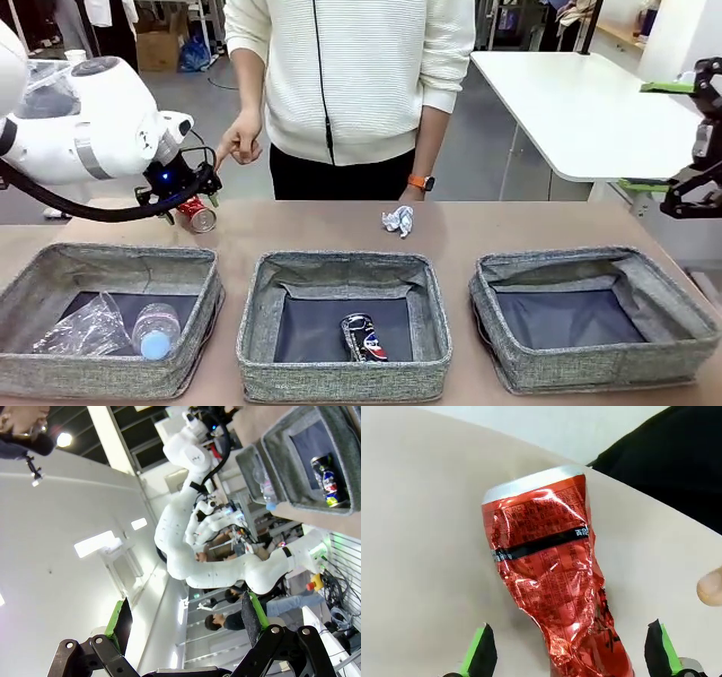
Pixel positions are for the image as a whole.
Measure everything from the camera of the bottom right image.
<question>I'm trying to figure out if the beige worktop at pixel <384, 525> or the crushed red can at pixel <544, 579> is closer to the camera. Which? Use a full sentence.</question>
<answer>Between the beige worktop at pixel <384, 525> and the crushed red can at pixel <544, 579>, the one more in the foreground is the crushed red can.</answer>
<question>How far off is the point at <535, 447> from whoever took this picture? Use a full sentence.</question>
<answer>The point at <535, 447> lies at roughly 6.1 inches from the camera.</answer>
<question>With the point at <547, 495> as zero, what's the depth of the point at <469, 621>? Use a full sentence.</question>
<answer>The depth of the point at <469, 621> exceeds that of the point at <547, 495> by 1.9 inches.</answer>
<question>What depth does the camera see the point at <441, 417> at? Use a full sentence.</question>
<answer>The point at <441, 417> sits 5.7 inches from the camera.</answer>
